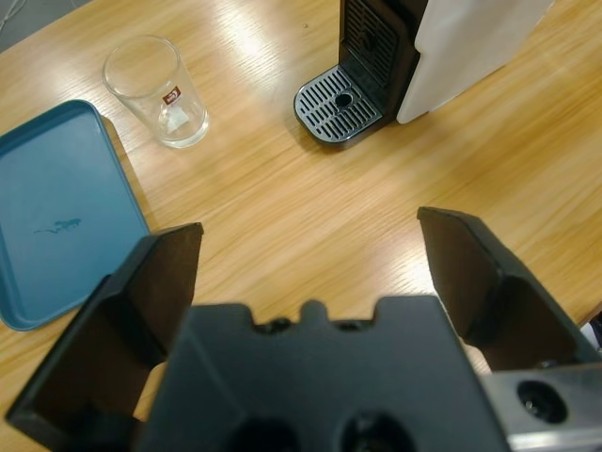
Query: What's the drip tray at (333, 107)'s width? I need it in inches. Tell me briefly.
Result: roughly 2.9 inches
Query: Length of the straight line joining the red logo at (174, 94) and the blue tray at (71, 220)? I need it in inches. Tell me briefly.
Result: Looks like 7.3 inches.
